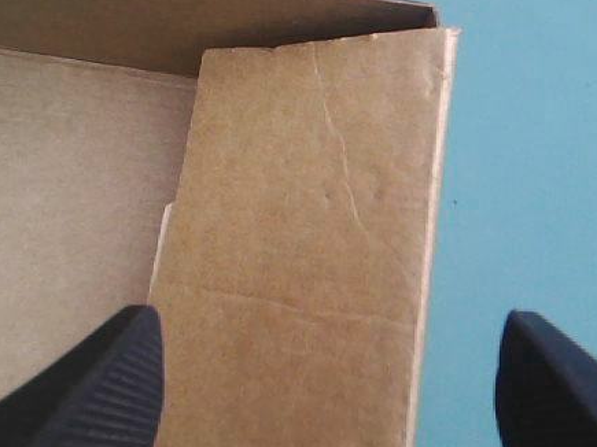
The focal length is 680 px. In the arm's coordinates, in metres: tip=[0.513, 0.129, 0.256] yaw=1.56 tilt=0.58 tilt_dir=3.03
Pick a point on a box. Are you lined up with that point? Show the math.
Box: pixel (48, 69)
Spot straight below the gripper: (310, 345)
Gap right in the picture ≈ -0.110 m
Gap up in the picture ≈ 0.113 m
Picture right, in the arm's axes = (cos(yaw), sin(yaw)) = (cos(1.56), sin(1.56)) = (0.011, 1.000)
Picture up, in the arm's axes = (-sin(yaw), cos(yaw)) = (-1.000, 0.011)
Move = gap right × picture right + gap up × picture up = -0.110 × (0.011, 1.000) + 0.113 × (-1.000, 0.011) = (-0.114, -0.109) m
Goal = tip + move = (0.513, 0.129) + (-0.114, -0.109) = (0.399, 0.020) m
Length of the move = √((-0.114)² + (-0.109)²) = 0.158 m
Lined up (within 0.02 m)? 0.158 ≥ 0.02, so no
